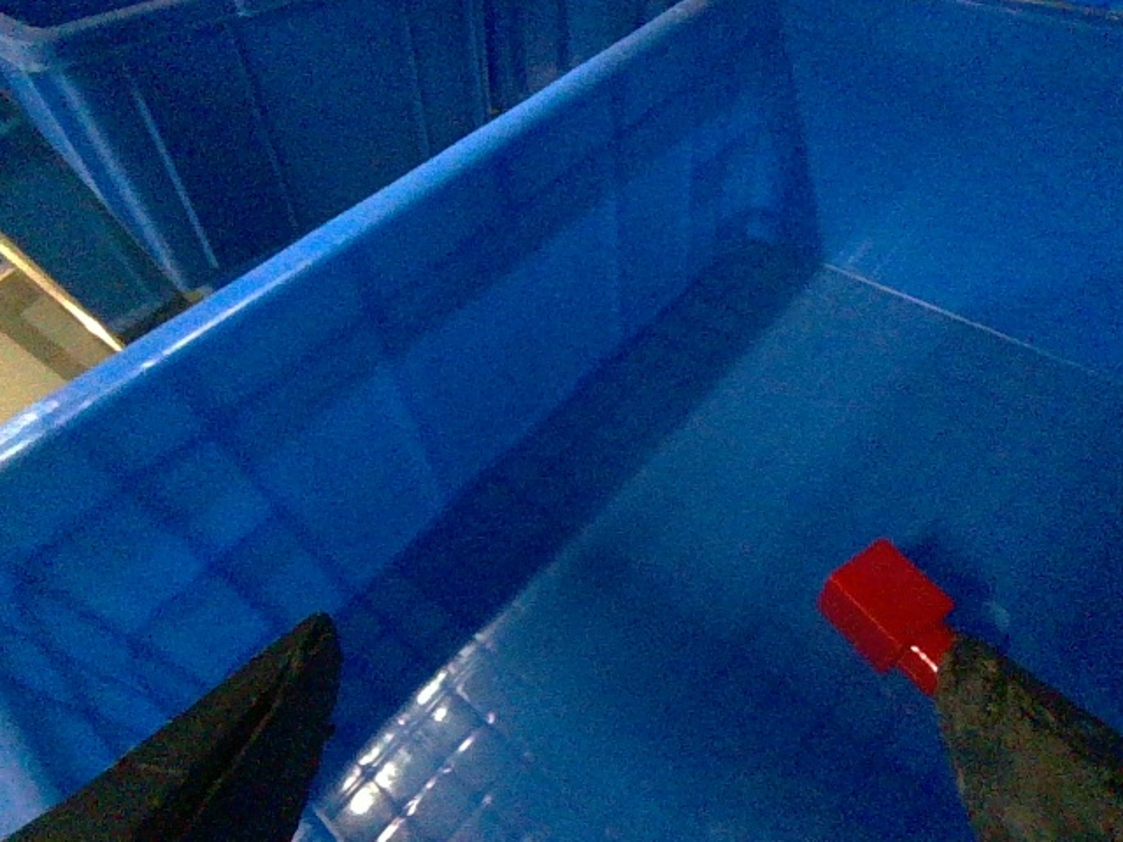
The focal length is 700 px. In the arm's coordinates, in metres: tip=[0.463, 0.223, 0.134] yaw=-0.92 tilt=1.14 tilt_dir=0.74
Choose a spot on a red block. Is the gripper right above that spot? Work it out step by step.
Red block: at (886, 602)
Going straight down, the gripper lands at: (696, 809)
Error right in the image ≈ 0.081 m
Error up in the image ≈ 0.070 m
Image right, in the arm's axes = (cos(yaw), sin(yaw)) = (cos(-0.92), sin(-0.92)) = (0.606, -0.796)
Image up, in the arm's axes = (-sin(yaw), cos(yaw)) = (0.796, 0.606)
Move = error right × image right + error up × image up = 0.081 × (0.606, -0.796) + 0.070 × (0.796, 0.606) = (0.105, -0.022) m
New position = tip + move = (0.463, 0.223) + (0.105, -0.022) = (0.568, 0.201) m
Length of the move = √(0.105² + (-0.022)²) = 0.107 m
Lined up (within 0.02 m)? 0.107 ≥ 0.02, so no
